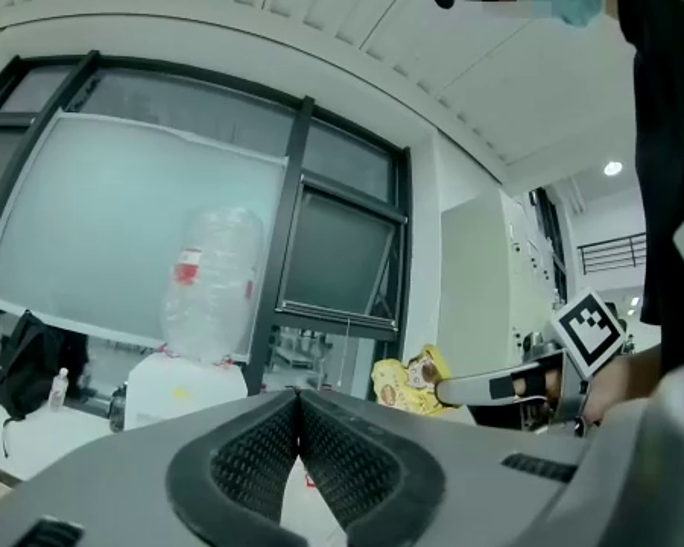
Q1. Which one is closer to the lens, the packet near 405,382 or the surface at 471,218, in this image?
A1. The packet near 405,382 is closest.

